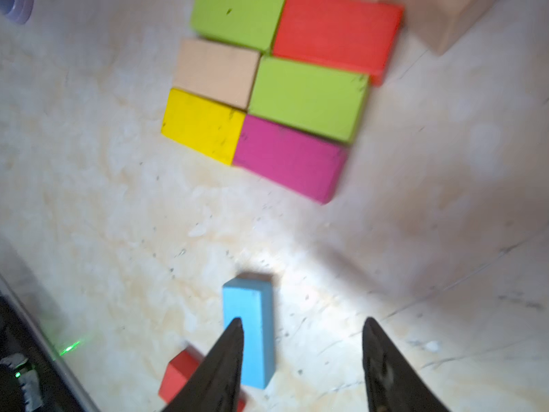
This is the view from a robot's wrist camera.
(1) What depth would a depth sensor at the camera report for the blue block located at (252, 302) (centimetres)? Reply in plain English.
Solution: From the viewpoint of this photo, the blue block located at (252, 302) is 13.9 cm away.
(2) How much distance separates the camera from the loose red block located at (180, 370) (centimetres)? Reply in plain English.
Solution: In camera coordinates, the loose red block located at (180, 370) has a depth of 17.0 cm.
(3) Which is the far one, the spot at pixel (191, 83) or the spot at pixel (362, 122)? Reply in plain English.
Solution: Of the spot at pixel (191, 83) and the spot at pixel (362, 122), the one sitting further away is the spot at pixel (191, 83).
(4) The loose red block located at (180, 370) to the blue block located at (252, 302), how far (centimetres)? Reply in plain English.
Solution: distance from the loose red block located at (180, 370) to the blue block located at (252, 302) is roughly 8.2 cm
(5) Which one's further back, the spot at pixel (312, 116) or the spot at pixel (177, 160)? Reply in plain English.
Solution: Between the spot at pixel (177, 160) and the spot at pixel (312, 116), the one that lies farther from the camera is the spot at pixel (177, 160).
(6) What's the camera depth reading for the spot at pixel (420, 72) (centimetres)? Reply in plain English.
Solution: Seen from the camera, the spot at pixel (420, 72) lies at a depth of 10.6 cm.
